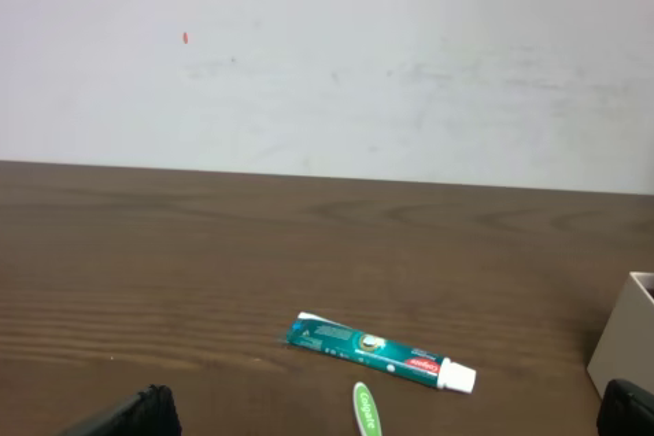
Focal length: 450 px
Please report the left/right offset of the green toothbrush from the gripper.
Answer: left by 8 mm
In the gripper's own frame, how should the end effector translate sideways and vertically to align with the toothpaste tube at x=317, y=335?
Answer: left by 45 mm, down by 133 mm
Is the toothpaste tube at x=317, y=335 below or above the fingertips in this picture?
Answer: above
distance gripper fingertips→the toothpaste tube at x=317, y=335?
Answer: 245 mm
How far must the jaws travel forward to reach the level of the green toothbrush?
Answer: 137 mm
